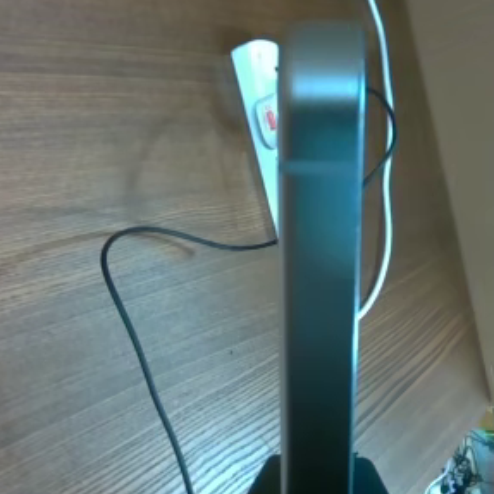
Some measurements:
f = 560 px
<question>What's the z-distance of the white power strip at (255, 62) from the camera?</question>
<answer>I'd estimate 52.6 cm.</answer>
